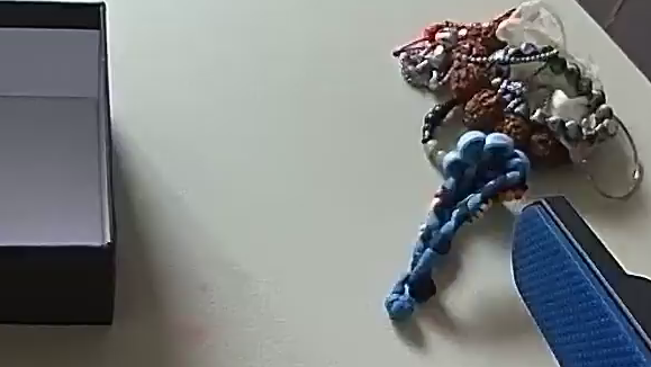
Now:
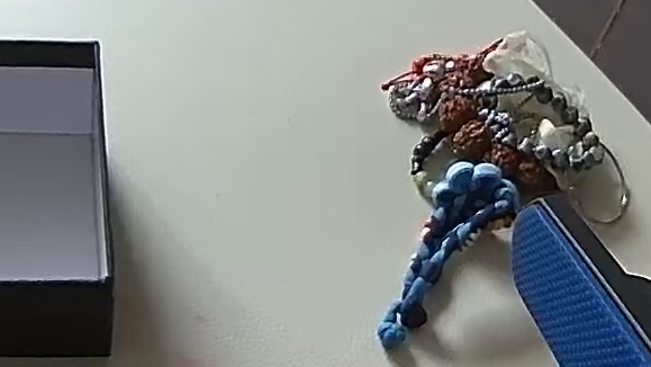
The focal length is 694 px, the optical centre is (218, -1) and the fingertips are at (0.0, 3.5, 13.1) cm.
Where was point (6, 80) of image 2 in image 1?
[10, 41]
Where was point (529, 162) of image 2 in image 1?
[541, 133]
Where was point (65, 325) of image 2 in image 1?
[67, 292]
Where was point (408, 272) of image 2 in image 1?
[417, 242]
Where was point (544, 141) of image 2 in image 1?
[557, 112]
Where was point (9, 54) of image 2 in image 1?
[13, 15]
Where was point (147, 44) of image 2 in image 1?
[156, 7]
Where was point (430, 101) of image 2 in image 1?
[441, 69]
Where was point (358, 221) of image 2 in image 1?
[367, 188]
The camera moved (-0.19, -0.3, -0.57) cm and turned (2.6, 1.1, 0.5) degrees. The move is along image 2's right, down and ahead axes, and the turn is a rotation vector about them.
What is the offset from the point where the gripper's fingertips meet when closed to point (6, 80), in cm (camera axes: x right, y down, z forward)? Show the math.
Match in image 1: (10, 41)
Lens distortion: too large to triangulate
Depth by eye: about 28.6 cm
Right of the camera: about -9.1 cm
Down from the camera: about 3.5 cm
Offset = (right, down, depth) - fingertips = (-9.1, 3.5, 28.6) - (0.0, 3.5, 13.1) = (-9.1, 0.0, 15.5) cm
Between the fingers? no
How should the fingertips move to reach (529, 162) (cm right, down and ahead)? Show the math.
Match in image 1: (541, 133)
Lens distortion: too large to triangulate
Depth by eye: about 30.9 cm
Right of the camera: about 15.2 cm
Down from the camera: about 8.0 cm
Offset = (right, down, depth) - fingertips = (15.2, 8.0, 30.9) - (0.0, 3.5, 13.1) = (15.2, 4.5, 17.8) cm
Between the fingers? no
